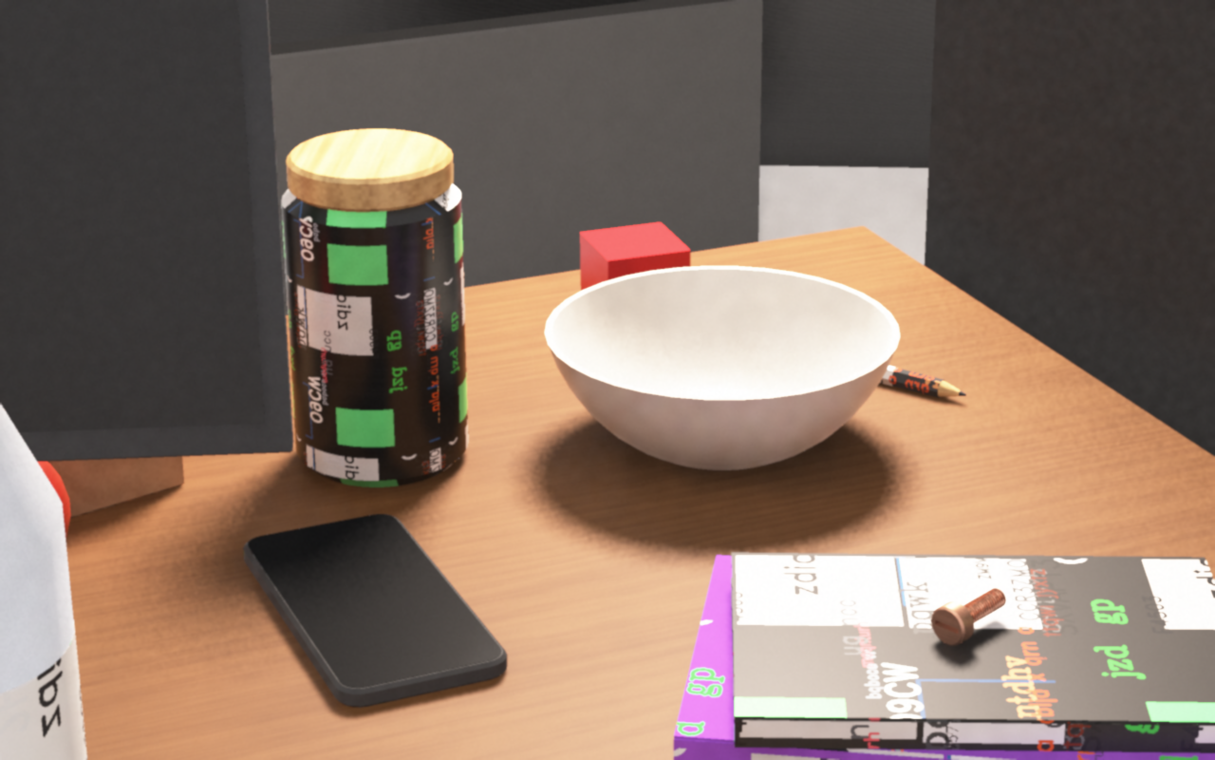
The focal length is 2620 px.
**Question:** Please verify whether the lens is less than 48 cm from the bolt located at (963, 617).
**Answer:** Nope.

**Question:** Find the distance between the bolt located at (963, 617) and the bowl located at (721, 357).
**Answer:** Approx. 32.2 cm.

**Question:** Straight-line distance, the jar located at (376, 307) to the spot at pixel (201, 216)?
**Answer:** Approx. 25.0 cm.

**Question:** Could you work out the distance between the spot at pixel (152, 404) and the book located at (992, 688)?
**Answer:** Approx. 31.0 cm.

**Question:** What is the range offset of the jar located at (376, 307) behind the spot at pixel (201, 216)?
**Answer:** Approx. 24.6 cm.

